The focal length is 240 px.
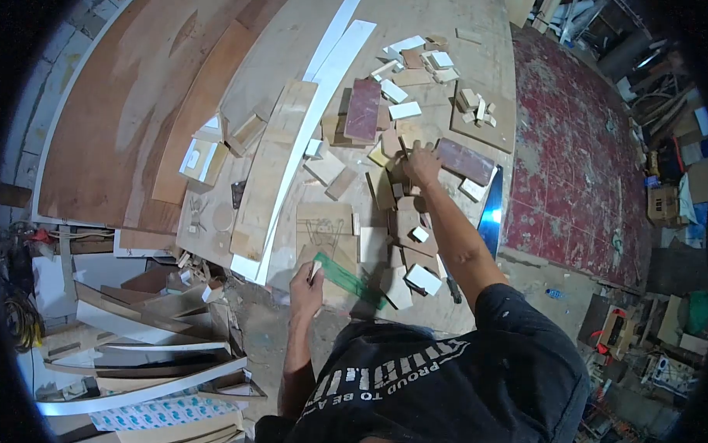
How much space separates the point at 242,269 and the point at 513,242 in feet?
4.816

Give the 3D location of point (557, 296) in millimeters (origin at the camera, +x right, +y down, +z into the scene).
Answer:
(1583, 557, 1277)

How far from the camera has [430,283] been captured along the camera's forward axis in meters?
0.657

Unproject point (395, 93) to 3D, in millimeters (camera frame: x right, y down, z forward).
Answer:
(131, -419, 690)

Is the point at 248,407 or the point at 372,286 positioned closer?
the point at 372,286

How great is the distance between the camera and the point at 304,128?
2.303 ft

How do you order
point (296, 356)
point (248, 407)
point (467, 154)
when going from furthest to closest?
point (248, 407), point (467, 154), point (296, 356)

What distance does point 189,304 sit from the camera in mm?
1273

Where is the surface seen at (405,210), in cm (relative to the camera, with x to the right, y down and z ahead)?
(15.0, -3.2, 68.5)

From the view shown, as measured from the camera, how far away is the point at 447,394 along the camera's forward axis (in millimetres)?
185

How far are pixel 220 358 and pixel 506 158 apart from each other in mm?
2005

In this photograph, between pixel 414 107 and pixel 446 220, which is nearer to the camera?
pixel 446 220

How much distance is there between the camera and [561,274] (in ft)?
4.202

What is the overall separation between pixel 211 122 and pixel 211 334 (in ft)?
4.662

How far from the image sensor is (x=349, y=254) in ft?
2.292

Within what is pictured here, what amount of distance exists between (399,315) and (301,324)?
35.8 centimetres

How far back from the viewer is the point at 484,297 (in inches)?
11.23

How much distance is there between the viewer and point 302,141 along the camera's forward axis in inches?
27.64

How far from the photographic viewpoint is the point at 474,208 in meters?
0.691

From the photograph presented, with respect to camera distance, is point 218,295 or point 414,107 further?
point 218,295

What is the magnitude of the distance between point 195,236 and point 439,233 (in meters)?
0.797

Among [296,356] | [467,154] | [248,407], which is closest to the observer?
[296,356]

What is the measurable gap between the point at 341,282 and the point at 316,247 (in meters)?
0.128
